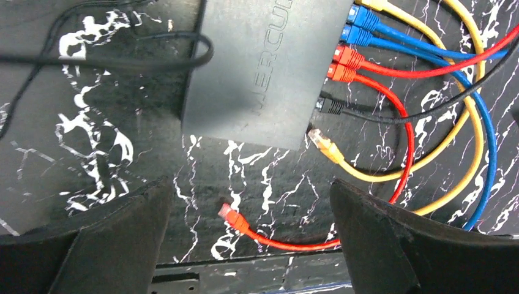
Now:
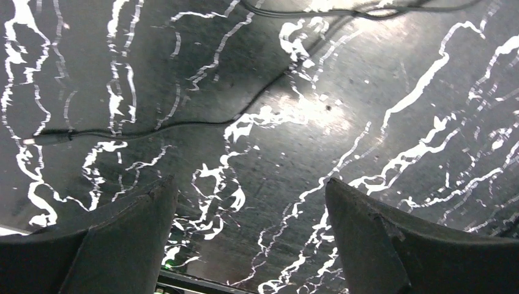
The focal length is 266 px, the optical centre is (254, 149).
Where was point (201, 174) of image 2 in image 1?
[65, 129]
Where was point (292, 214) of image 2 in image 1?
[193, 145]
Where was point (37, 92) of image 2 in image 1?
out of view
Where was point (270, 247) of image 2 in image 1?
[193, 195]
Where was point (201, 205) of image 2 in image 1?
[88, 169]
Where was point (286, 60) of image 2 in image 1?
out of view
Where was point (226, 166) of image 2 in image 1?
[87, 109]
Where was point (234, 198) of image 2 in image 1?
[118, 146]
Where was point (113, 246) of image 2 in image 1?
on the gripper
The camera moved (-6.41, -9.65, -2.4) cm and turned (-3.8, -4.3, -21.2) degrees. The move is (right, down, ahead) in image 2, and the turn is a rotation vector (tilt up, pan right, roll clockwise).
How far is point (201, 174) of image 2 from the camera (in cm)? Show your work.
In image 1: (65, 129)
Lens distortion: small
With the camera's turn undone = (65, 129) rotated by (3.8, 4.3, 21.2) degrees = (113, 51)
Disparity in y = 51 - 174 = -123 px
Pixels from centre = 51 - 149 = -98 px
Depth = (focal length · move down - pixels from centre · move ahead) / disparity = (266 · (-9.65) - (-98) · (-2.4)) / (-123) = (-2566.9 - 235.2) / (-123) = -2802.1 / (-123) = 22.8 cm
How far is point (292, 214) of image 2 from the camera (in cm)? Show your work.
In image 1: (193, 145)
Lens distortion: small
With the camera's turn undone = (193, 145) rotated by (3.8, 4.3, 21.2) degrees = (222, 110)
Disparity in y = 110 - 214 = -104 px
Pixels from centre = 110 - 149 = -39 px
Depth = (focal length · move down - pixels from centre · move ahead) / disparity = (266 · (-9.65) - (-39) · (-2.4)) / (-104) = (-2566.9 - 93.6) / (-104) = -2660.5 / (-104) = 25.6 cm
